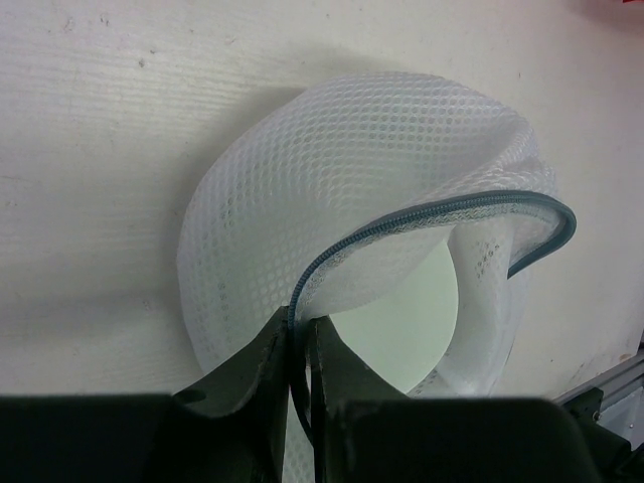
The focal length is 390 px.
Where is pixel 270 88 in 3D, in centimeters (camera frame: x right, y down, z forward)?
(-2.8, -7.4, 18.5)

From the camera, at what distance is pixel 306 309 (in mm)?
119

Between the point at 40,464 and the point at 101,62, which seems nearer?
the point at 40,464

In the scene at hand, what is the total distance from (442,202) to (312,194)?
0.050 meters

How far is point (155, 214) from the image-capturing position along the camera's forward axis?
0.170 metres

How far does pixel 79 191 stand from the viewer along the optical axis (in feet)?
0.500

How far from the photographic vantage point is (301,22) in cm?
18.7

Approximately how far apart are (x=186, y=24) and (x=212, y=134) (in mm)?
44

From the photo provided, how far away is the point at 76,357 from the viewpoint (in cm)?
16.6

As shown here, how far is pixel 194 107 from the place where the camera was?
169mm

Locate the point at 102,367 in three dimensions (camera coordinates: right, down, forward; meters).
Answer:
(-0.101, 0.055, 0.173)

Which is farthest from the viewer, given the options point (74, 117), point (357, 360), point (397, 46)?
point (397, 46)

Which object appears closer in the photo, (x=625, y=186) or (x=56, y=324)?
(x=56, y=324)

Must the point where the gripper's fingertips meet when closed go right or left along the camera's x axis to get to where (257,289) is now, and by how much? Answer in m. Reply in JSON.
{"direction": "left", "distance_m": 0.020}

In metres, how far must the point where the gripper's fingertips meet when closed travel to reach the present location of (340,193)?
0.046

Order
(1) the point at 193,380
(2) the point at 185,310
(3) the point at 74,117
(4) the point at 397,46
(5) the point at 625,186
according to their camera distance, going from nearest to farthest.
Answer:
(3) the point at 74,117 → (2) the point at 185,310 → (1) the point at 193,380 → (4) the point at 397,46 → (5) the point at 625,186

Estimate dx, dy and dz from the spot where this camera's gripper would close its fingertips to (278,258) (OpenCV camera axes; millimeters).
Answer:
(-11, -19, 3)

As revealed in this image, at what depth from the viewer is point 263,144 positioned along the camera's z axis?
6.04 inches

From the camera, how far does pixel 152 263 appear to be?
0.174 m

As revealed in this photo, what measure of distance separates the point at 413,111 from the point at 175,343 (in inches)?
5.93

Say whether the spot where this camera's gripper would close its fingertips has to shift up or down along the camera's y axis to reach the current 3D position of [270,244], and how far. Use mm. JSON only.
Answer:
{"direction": "up", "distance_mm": 25}

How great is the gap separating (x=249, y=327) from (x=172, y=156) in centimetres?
8.0

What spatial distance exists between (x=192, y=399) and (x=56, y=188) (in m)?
0.123

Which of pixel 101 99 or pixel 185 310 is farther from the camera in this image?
pixel 185 310

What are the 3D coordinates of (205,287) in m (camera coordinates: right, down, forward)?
(-0.050, 0.017, 0.160)

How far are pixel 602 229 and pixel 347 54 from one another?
38.3cm

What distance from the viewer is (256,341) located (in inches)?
4.13
